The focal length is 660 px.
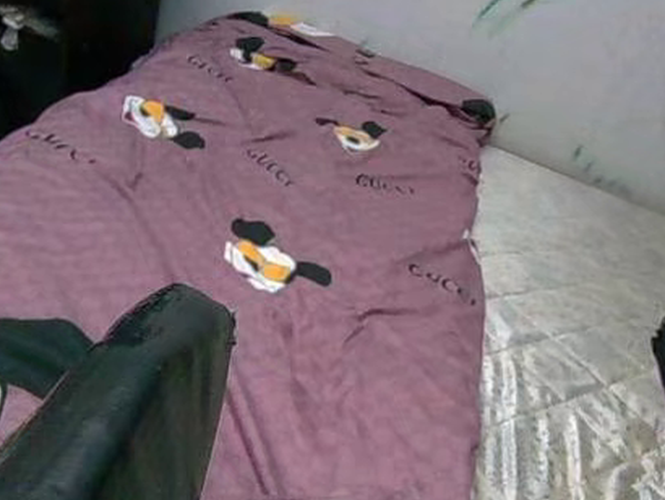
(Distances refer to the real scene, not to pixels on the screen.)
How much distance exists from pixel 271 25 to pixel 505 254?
2.279 ft

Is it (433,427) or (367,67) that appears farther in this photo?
(367,67)

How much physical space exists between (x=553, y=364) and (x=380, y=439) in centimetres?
31.6

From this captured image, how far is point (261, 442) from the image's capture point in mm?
518

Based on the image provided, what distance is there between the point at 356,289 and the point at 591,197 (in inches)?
31.59

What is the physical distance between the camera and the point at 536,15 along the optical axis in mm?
1331

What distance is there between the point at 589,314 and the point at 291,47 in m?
0.768

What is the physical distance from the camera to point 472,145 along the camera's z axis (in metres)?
1.257

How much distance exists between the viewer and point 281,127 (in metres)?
1.065

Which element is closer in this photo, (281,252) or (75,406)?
(75,406)

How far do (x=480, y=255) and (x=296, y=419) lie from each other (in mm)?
499

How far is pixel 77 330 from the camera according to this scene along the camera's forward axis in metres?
0.573

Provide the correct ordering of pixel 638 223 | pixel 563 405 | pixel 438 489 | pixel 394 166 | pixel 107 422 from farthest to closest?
pixel 638 223
pixel 394 166
pixel 563 405
pixel 438 489
pixel 107 422

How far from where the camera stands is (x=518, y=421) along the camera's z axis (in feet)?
2.175

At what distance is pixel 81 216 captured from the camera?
0.722 meters

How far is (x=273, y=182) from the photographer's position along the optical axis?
35.99 inches

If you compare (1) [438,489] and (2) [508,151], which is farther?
(2) [508,151]

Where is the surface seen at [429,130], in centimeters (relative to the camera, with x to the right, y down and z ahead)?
(18.1, -22.0, 124.0)

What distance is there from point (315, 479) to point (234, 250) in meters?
0.317

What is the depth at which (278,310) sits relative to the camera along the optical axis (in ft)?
2.220

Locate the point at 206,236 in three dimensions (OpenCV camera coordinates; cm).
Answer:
(-13.8, -1.4, 75.9)

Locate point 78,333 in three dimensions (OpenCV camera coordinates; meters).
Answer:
(-0.210, 0.071, 0.571)

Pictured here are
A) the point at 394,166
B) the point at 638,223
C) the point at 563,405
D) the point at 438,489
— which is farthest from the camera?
the point at 638,223
